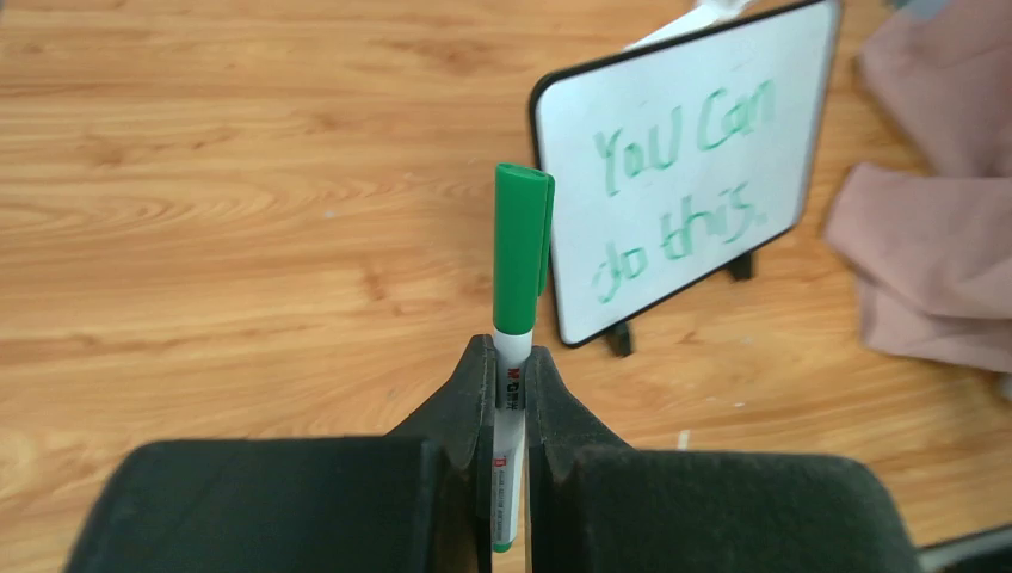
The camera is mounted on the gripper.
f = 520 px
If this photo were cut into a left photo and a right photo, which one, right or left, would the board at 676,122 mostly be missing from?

Left.

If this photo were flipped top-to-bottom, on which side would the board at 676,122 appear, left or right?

Right.

